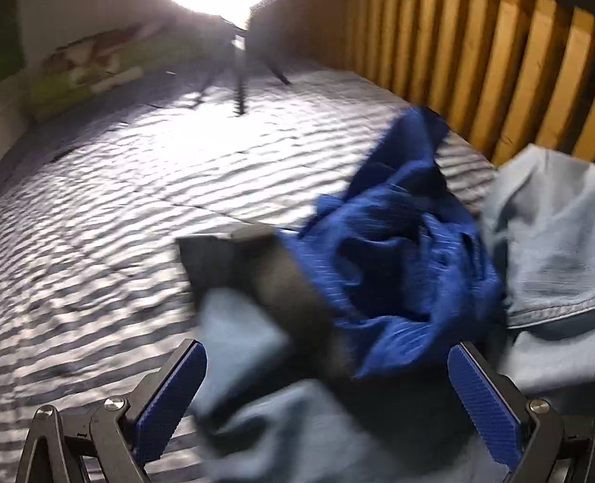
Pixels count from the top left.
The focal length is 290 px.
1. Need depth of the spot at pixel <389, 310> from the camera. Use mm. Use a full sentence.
The distance from the camera to the spot at pixel <389, 310> is 177 millimetres.
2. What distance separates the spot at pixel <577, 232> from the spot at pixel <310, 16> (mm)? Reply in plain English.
Straight-line distance, the spot at pixel <577, 232> to the spot at pixel <310, 16>: 893 millimetres.
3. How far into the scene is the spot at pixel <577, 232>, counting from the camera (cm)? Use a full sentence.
The range from the camera to the spot at pixel <577, 232> is 10.5 centimetres.
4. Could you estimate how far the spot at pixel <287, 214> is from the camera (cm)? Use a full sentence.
In camera coordinates, the spot at pixel <287, 214> has a depth of 28.0 centimetres.
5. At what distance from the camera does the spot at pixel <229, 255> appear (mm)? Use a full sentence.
Relative to the camera, the spot at pixel <229, 255> sits at a depth of 198 millimetres.
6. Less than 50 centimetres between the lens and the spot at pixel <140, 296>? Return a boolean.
True
